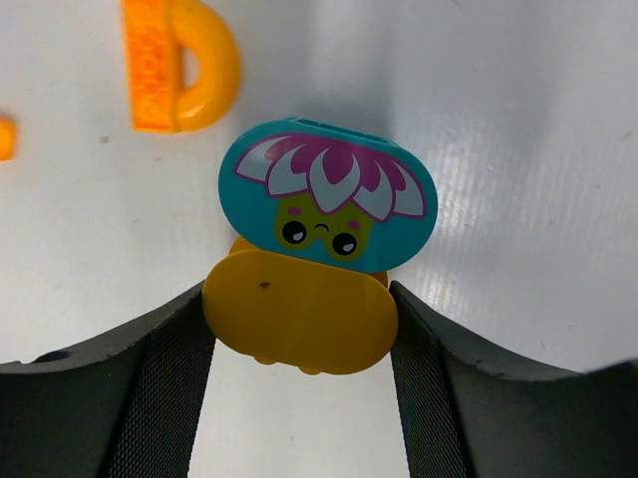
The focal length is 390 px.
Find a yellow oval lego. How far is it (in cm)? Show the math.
Position in the image: (309, 316)
Edge pixels: (204, 288), (394, 338)
Apparent size = sqrt((394 - 204)^2 + (338 - 288)^2) = 196 px
Real size ≈ 6.2 cm
Distance = focal length * real size / apparent size = 390 * 6.2 / 196 = 12.3 cm
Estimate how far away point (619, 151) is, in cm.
14.6
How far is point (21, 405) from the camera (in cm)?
5.1
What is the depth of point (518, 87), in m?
0.141
